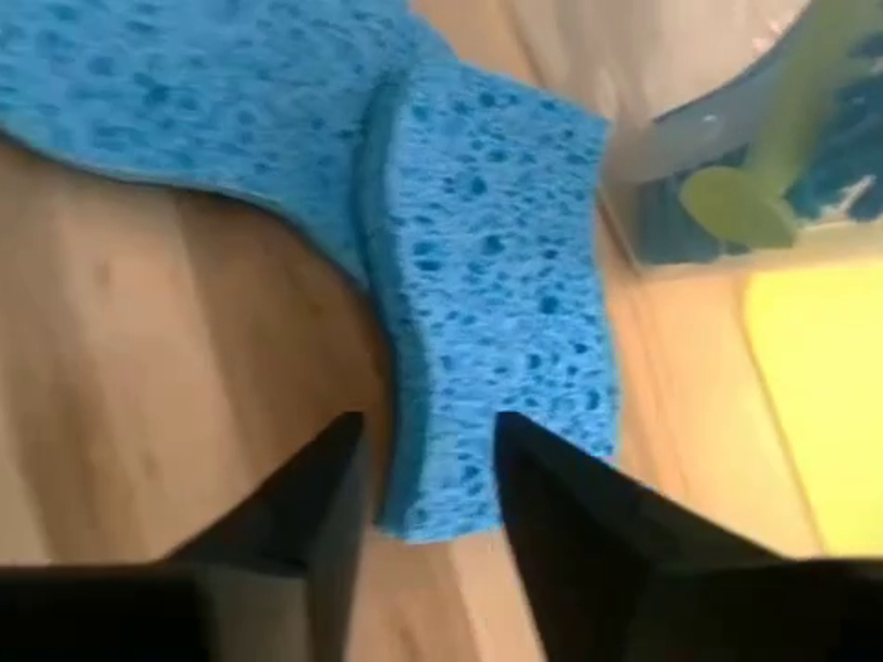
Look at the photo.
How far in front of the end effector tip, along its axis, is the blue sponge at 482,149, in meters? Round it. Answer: around 0.05 meters
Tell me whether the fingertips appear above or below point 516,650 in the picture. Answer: above
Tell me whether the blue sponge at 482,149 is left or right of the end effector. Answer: right
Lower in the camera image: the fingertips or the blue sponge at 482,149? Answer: the fingertips
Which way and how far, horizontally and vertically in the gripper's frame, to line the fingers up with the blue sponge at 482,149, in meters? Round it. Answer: right 0.01 meters, up 0.05 meters
